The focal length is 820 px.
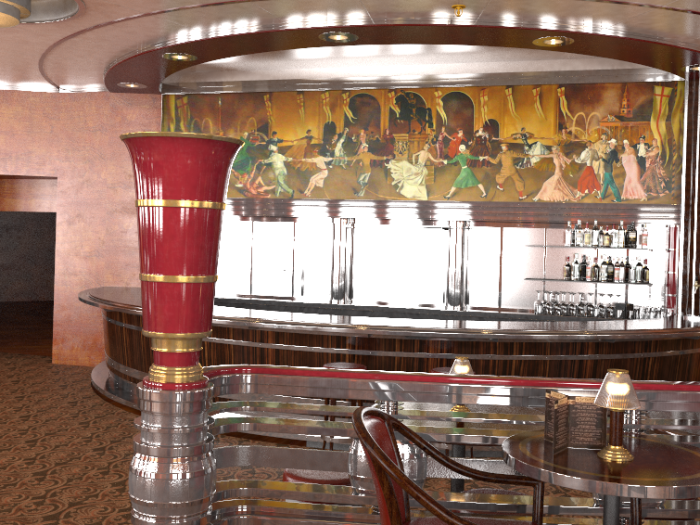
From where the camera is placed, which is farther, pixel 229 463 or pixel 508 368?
pixel 508 368

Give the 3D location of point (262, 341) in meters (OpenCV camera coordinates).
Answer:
(-0.75, 0.68, 7.11)

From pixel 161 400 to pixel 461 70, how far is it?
7665 millimetres

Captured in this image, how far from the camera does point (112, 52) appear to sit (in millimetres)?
8444

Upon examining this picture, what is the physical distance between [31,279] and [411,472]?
20013mm

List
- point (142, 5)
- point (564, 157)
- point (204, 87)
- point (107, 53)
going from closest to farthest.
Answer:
1. point (142, 5)
2. point (107, 53)
3. point (564, 157)
4. point (204, 87)

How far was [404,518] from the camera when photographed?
260 centimetres

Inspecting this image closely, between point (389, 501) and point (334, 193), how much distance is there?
7839 millimetres

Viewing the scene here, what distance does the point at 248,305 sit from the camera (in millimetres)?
10036

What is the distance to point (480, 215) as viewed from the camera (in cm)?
945

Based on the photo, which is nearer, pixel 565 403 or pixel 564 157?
pixel 565 403

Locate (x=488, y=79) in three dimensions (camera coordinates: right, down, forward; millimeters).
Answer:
(1573, -2087, 9353)

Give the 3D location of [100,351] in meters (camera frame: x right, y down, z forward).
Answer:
(-3.22, 1.14, 10.56)

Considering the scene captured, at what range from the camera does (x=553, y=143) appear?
9.23m

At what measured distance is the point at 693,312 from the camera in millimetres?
8713

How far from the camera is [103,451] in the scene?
6512 mm

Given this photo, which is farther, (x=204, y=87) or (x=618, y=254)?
(x=204, y=87)

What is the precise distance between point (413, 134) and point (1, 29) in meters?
4.57

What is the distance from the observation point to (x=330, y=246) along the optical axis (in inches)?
402

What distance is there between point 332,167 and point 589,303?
133 inches

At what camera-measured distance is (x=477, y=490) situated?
3.27 m

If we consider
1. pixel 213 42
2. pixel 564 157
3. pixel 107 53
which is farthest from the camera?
pixel 564 157

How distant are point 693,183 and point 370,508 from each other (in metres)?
7.03
